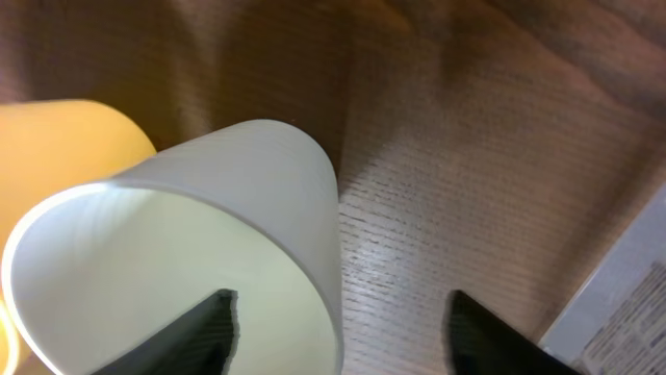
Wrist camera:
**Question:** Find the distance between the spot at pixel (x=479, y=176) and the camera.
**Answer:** 138mm.

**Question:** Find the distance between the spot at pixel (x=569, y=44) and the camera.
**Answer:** 114mm.

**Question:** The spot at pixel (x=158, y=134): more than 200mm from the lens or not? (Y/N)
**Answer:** N.

